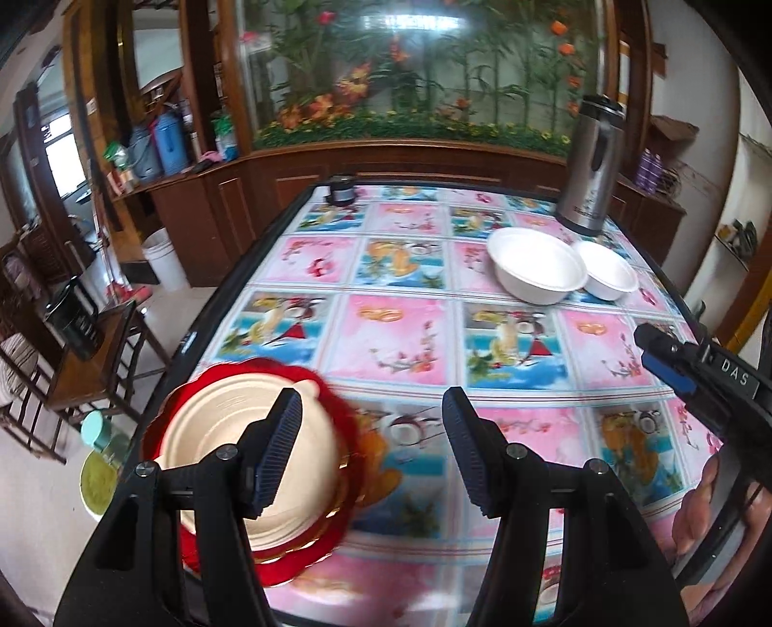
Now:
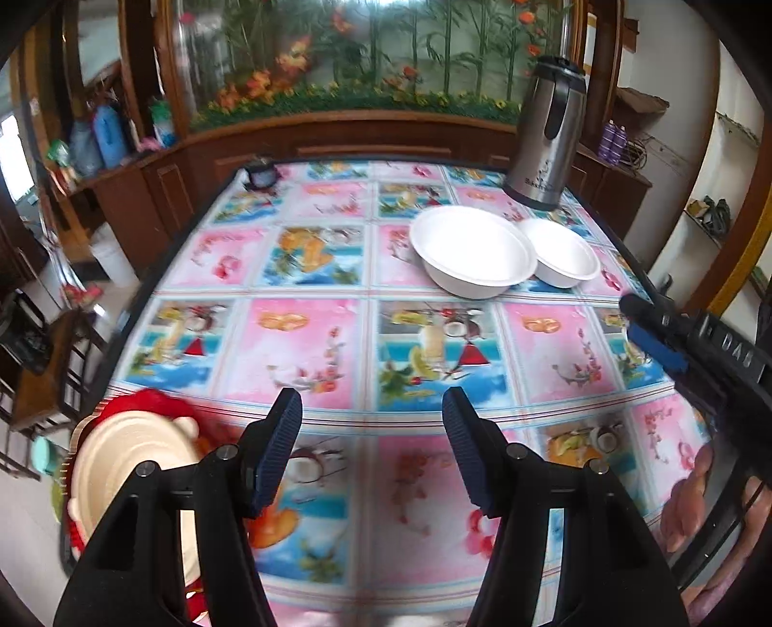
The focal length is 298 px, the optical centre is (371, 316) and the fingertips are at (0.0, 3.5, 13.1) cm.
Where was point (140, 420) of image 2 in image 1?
[253, 383]
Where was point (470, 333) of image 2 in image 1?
[536, 331]
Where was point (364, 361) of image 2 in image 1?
[454, 348]
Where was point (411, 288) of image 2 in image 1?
[487, 294]
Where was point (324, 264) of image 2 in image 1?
[411, 271]
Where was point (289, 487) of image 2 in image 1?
[392, 449]
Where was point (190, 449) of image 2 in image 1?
[314, 406]
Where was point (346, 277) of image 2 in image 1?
[432, 282]
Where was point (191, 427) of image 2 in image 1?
[313, 388]
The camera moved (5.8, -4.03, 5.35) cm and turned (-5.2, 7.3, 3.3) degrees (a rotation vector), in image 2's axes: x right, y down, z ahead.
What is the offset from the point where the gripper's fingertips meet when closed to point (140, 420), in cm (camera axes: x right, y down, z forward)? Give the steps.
Same point in image 1: (253, 383)
Lens distortion: too large to triangulate
Depth by eye ≈ 16.9 cm
Right of the camera ≈ -17.9 cm
Down from the camera ≈ 8.1 cm
From the fingertips = (right, down, depth) - fingertips = (-17.9, 8.1, 16.9) - (0.0, 3.5, 13.1) = (-17.9, 4.6, 3.8) cm
Between the fingers? no
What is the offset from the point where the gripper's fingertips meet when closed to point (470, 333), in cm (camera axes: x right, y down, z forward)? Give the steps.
Same point in image 1: (536, 331)
Lens distortion: large, but it mostly cancels out here
Without the rotation = (536, 331) rotated by (5.2, -7.3, -3.3) degrees = (489, 296)
Shift in y = 296 - 333 = -37 px
Pixels from centre = 296 - 316 = -20 px
Depth = (focal length * move down - pixels from centre * move ahead) / shift = (298 * (-4.03) - (-20) * 5.35) / (-37) = (-1200.94 - (-107)) / (-37) = -1093.94 / (-37) = 29.6 cm
Right of the camera ≈ 10.2 cm
Down from the camera ≈ 1.7 cm
From the fingertips = (right, down, depth) - fingertips = (10.2, 1.7, 29.6) - (0.0, 3.5, 13.1) = (10.2, -1.8, 16.5) cm
Between the fingers? no
